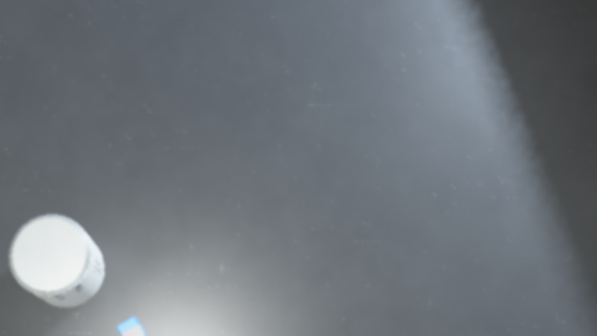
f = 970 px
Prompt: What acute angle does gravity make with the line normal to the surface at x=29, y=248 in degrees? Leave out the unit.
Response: 0

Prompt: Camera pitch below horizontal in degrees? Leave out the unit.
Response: 75

